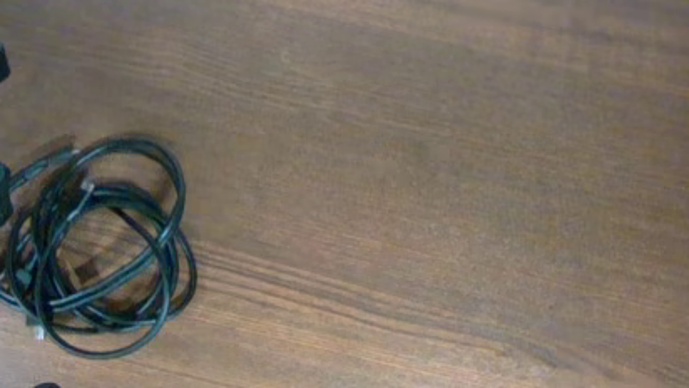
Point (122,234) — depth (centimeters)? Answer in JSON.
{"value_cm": 44.6}
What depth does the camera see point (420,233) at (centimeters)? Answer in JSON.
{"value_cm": 46.5}
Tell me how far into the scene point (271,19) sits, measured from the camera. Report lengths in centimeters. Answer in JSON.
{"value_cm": 51.7}
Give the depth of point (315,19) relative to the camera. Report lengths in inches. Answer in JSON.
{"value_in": 20.5}
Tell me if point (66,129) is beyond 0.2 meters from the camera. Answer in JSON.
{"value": true}
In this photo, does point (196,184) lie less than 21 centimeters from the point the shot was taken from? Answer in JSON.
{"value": false}
